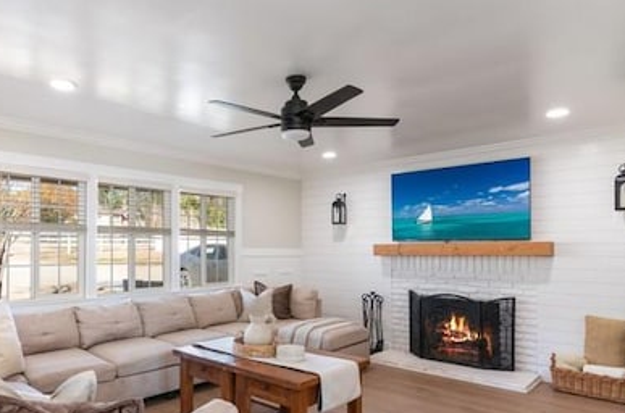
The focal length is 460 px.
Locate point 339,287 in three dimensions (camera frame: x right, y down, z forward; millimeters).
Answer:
(345, 1160, 6442)

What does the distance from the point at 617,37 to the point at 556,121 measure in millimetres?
1834

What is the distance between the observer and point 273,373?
2.70 metres

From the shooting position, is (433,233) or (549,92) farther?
(433,233)

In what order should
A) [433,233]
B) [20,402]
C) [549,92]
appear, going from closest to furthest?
[20,402] < [549,92] < [433,233]

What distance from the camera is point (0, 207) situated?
11.9ft

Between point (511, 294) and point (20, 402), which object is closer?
point (20, 402)

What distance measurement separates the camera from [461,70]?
3.22 meters

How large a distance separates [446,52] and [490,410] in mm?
2902

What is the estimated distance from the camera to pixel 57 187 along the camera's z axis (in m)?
4.06

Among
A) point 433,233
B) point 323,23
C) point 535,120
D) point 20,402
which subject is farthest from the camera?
point 433,233

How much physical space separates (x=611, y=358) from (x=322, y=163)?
3.64m

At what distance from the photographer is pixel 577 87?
145 inches

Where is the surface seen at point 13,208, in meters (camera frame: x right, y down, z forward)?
(-2.69, 0.01, 3.72)

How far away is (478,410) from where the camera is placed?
396cm

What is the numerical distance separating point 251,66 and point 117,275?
9.18 feet

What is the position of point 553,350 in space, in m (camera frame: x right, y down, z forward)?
(2.37, 1.49, 4.95)

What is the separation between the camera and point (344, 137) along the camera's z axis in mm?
4831

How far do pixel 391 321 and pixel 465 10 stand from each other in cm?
425

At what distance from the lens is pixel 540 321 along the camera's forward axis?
5.06m

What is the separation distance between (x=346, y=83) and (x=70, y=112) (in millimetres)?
2244

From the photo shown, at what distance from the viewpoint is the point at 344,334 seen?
4.98 m

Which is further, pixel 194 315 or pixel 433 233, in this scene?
pixel 433 233
